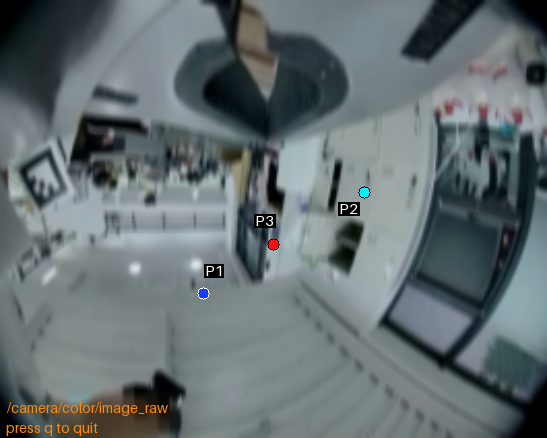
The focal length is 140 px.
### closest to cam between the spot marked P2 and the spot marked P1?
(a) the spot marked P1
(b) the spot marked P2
b

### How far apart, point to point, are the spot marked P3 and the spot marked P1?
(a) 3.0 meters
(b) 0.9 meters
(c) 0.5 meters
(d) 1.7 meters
d

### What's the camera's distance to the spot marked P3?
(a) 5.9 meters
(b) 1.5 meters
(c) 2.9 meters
c

